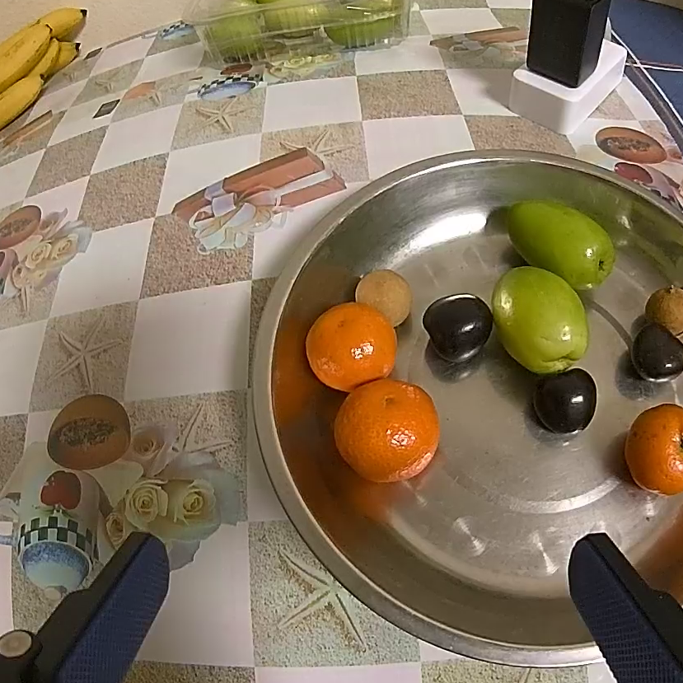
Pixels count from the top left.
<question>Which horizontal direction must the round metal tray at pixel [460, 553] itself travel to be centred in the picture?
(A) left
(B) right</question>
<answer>A</answer>
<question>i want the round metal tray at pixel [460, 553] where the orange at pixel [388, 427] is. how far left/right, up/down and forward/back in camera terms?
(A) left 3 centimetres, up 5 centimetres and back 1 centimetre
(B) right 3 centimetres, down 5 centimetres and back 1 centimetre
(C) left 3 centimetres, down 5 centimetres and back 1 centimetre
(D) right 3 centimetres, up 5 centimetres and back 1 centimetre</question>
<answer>A</answer>
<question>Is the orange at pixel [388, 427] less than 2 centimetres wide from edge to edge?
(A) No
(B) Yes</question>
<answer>A</answer>
